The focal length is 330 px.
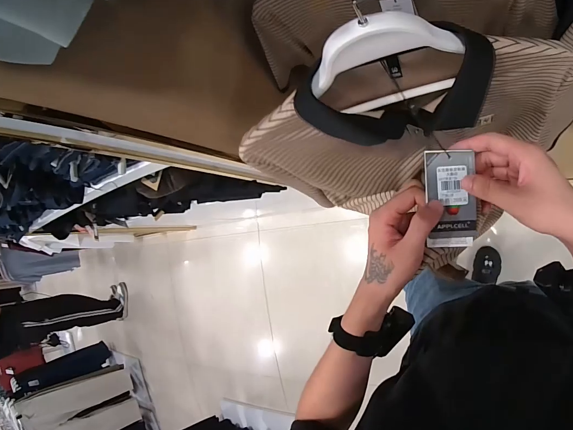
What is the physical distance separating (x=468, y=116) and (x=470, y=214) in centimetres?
10.2

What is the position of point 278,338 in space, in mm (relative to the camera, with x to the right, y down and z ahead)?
(-75, 660, 1745)

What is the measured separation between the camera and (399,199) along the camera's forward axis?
12.55 inches

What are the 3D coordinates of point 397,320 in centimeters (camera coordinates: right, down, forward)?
(13.3, 13.2, 38.4)

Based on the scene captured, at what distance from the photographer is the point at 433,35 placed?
8.98 inches

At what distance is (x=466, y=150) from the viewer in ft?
0.937

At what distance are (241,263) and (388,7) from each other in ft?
5.300

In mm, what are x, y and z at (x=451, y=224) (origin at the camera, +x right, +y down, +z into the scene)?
(163, 9, 304)

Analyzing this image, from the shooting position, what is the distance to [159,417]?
93.45 inches

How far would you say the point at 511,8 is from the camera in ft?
1.215

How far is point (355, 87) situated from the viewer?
34.0cm

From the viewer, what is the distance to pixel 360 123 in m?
0.346

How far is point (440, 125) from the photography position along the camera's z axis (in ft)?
1.020

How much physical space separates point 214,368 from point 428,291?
1.807 metres

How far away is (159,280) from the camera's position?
221.8 centimetres
